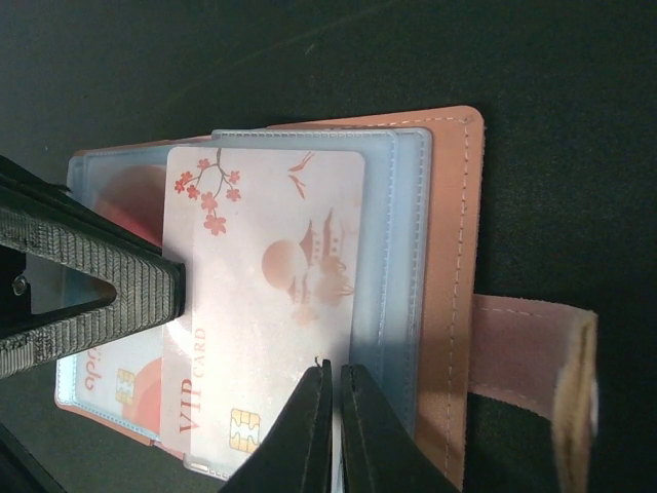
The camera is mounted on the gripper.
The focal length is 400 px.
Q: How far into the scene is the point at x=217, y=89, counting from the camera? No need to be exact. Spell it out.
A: Thirteen centimetres.
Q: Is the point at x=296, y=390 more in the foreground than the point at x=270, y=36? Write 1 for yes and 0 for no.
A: 1
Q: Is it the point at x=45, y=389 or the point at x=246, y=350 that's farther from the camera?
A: The point at x=45, y=389.
